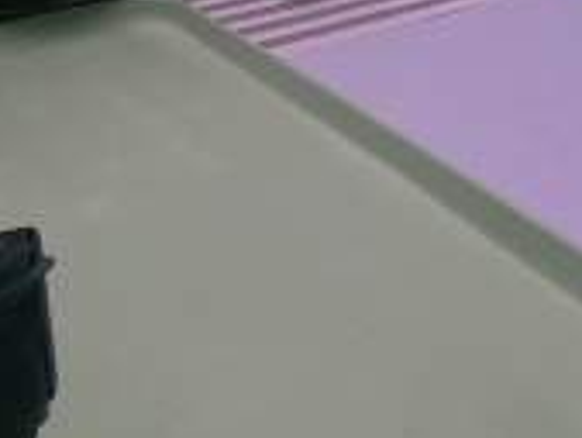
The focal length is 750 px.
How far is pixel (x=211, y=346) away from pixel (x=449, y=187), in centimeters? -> roughly 10.5 centimeters
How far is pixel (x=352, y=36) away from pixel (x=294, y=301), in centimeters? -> roughly 21.9 centimeters
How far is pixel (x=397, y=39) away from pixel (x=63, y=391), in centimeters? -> roughly 27.2 centimeters
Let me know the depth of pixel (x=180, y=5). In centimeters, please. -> roughly 41.0 centimeters
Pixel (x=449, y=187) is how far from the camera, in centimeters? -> roughly 26.5 centimeters
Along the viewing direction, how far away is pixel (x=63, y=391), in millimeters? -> roughly 202 millimeters
